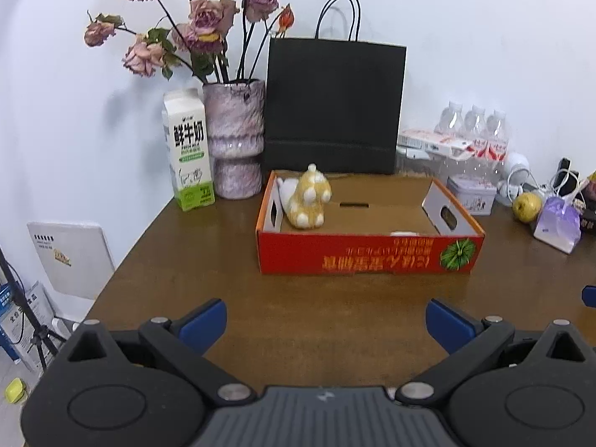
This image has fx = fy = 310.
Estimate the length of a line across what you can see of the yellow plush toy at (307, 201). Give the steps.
Physical size ≈ 8.9 cm
Edges: (298, 179), (319, 226)
Size in pixels = √((319 - 298)² + (226 - 179)²) = 51 px
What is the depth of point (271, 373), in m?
0.293
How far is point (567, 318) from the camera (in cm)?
35.6
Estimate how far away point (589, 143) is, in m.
0.680
